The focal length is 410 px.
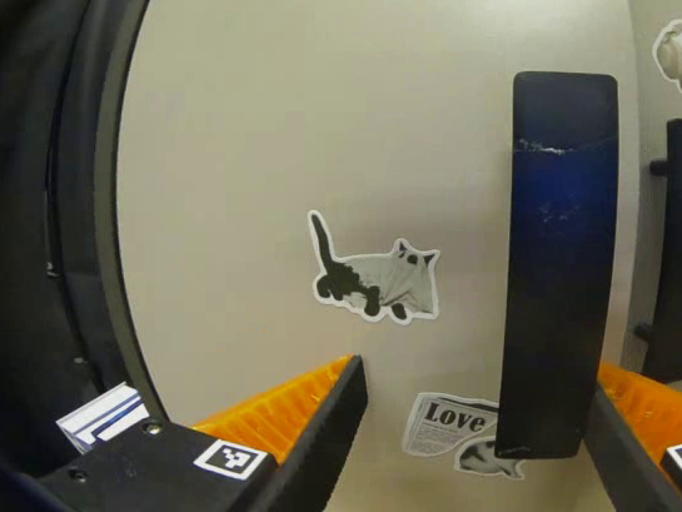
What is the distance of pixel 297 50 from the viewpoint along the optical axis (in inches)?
5.72

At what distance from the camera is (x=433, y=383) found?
153 mm

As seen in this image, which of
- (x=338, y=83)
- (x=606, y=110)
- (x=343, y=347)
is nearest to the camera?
(x=606, y=110)

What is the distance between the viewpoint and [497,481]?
15.4 centimetres

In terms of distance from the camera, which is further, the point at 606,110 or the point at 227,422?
the point at 227,422

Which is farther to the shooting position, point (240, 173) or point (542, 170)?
point (240, 173)

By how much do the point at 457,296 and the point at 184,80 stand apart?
0.165 meters

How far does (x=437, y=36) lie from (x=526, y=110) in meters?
0.057

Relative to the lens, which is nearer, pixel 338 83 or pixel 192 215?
pixel 338 83

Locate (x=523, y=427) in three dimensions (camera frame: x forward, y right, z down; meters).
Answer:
(0.115, 0.055, 0.069)

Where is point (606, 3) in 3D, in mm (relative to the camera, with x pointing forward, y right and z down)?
(98, 96, -110)

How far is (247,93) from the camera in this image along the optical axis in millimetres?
156

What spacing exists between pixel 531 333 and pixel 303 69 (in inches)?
5.45

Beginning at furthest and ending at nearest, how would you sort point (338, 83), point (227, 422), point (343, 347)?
point (343, 347), point (338, 83), point (227, 422)

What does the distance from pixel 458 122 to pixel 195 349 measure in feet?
0.573

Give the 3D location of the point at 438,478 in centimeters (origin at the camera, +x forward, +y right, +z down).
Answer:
(16.4, 3.5, 12.5)

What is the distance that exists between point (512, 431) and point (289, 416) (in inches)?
2.87

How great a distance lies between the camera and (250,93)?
0.156 metres

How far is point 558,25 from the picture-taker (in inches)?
4.24

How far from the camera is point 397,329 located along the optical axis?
15.3 cm

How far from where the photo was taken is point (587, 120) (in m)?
0.089

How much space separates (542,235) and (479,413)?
3.75 inches

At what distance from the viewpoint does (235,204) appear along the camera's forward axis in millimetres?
167
